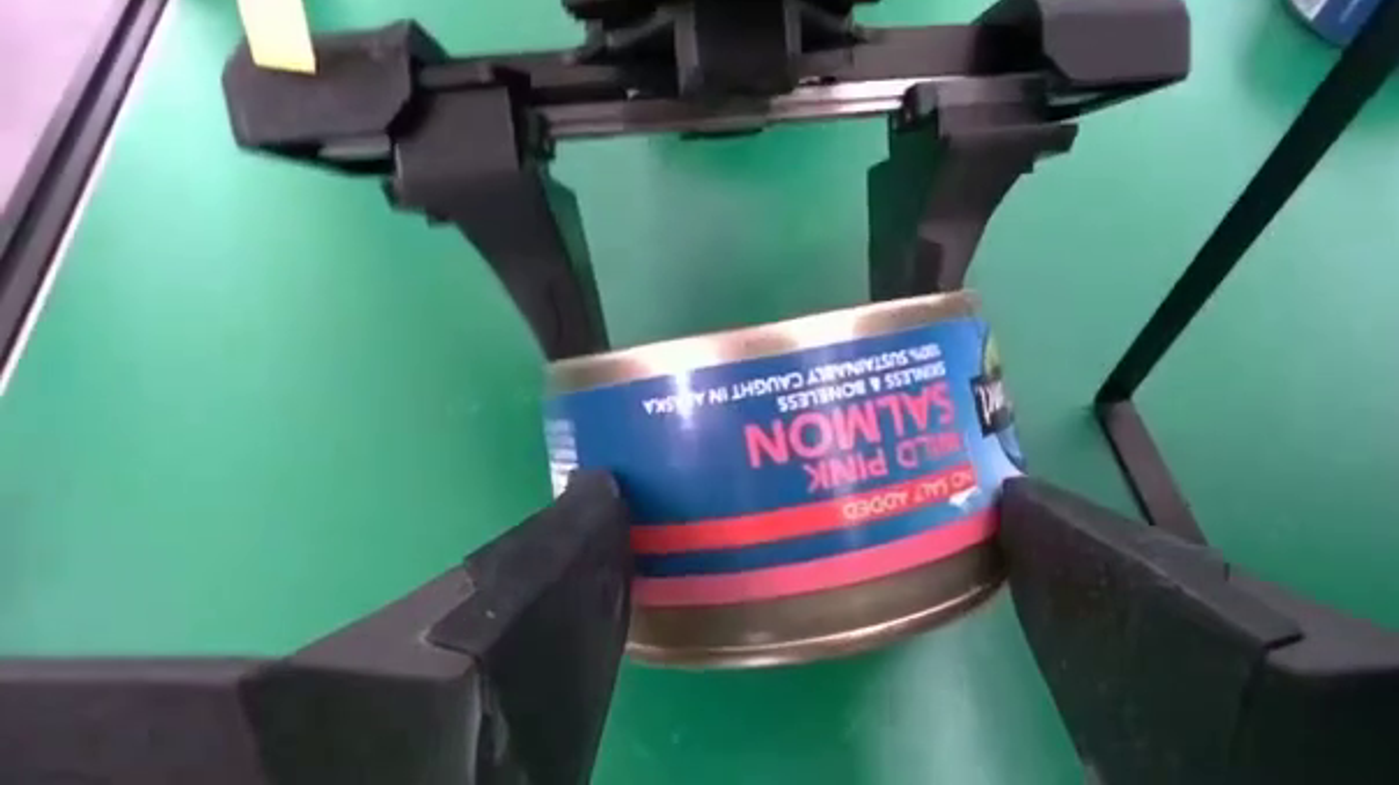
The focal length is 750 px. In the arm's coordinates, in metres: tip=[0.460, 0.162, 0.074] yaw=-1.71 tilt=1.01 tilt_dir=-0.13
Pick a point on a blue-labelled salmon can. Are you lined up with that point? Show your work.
Blue-labelled salmon can: at (777, 448)
Going straight down, the gripper lands at: (822, 498)
Gap right in the picture ≈ -0.007 m
Gap up in the picture ≈ -0.003 m
Picture right, in the arm's axes = (cos(yaw), sin(yaw)) = (cos(-1.71), sin(-1.71)) = (-0.139, -0.990)
Picture up, in the arm's axes = (-sin(yaw), cos(yaw)) = (0.990, -0.139)
Move = gap right × picture right + gap up × picture up = -0.007 × (-0.139, -0.990) + (-0.003) × (0.990, -0.139) = (-0.002, 0.007) m
Target = tip + move = (0.460, 0.162) + (-0.002, 0.007) = (0.458, 0.169) m
Distance to move = √((-0.002)² + 0.007²) = 0.007 m
Lined up (within 0.02 m)? 0.007 < 0.02, so yes
